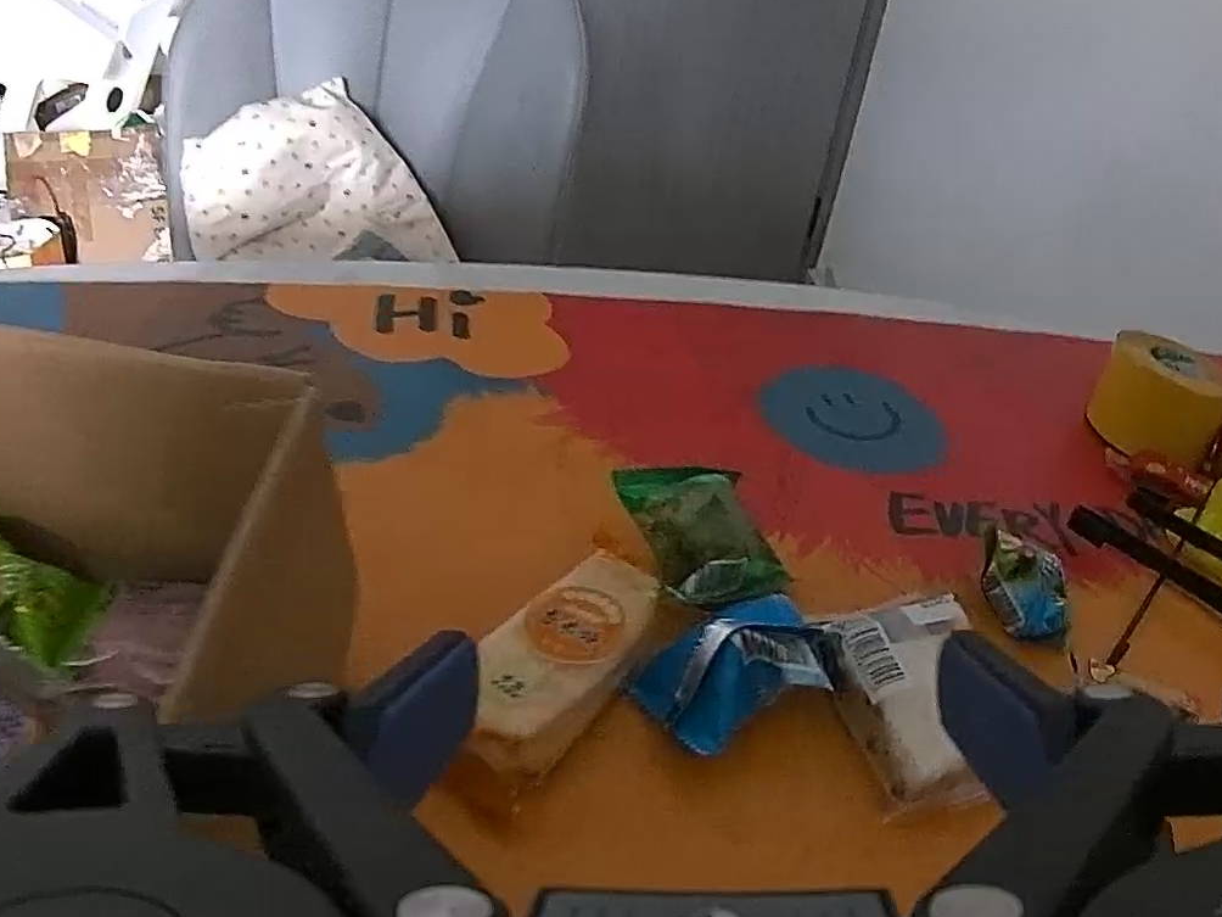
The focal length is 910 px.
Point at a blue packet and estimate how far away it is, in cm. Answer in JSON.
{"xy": [732, 666], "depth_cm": 26.0}
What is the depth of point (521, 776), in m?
0.231
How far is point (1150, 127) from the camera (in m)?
1.003
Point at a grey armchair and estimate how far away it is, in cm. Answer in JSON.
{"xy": [448, 17], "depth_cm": 90.2}
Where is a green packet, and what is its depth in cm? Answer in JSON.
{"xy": [711, 557], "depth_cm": 30.7}
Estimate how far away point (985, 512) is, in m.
0.399
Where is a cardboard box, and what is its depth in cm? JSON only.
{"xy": [123, 463], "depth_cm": 21.8}
